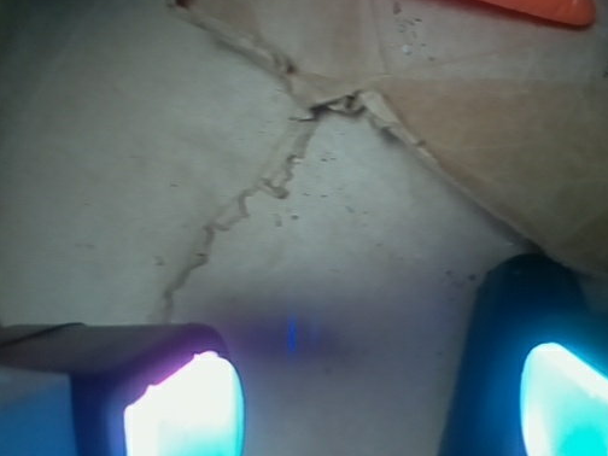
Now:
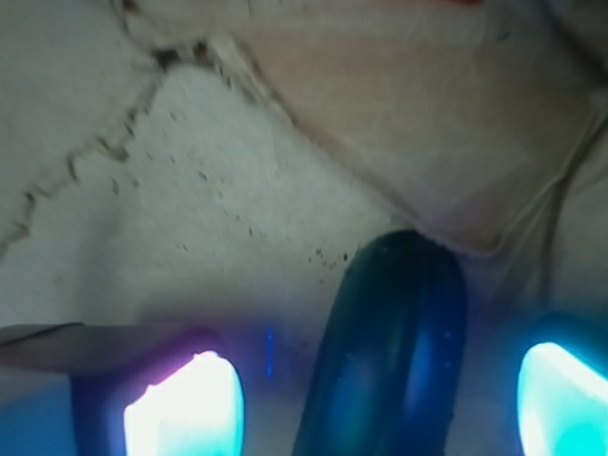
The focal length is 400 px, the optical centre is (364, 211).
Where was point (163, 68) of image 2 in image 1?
[315, 118]
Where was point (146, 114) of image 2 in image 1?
[302, 157]
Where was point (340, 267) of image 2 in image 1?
[469, 286]
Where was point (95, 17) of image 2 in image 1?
[253, 76]
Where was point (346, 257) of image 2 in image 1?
[474, 277]
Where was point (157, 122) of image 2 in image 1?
[310, 165]
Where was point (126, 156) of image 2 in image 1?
[286, 194]
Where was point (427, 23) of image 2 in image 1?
[540, 65]
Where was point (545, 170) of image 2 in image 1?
out of view
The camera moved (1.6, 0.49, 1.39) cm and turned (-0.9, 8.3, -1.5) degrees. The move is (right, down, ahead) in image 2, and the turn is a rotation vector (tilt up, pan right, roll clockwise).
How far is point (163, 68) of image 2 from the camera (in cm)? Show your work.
Same point in image 1: (315, 118)
Lens distortion: too large to triangulate
Depth by eye ≈ 8.0 cm
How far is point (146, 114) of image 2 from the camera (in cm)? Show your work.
Same point in image 1: (302, 157)
Lens distortion: small
Corrected for the turn = (302, 157) rotated by (0.9, -8.3, 1.5) degrees = (242, 146)
Shift in x = 242 - 146 = 96 px
Pixels from centre = 242 - 364 = -122 px
Depth = (focal length × move right - pixels from centre × move ahead) / shift = (400 × 1.6 - (-122) × 1.39) / 96 = (640 - (-169.58)) / 96 = 809.58 / 96 = 8.4 cm
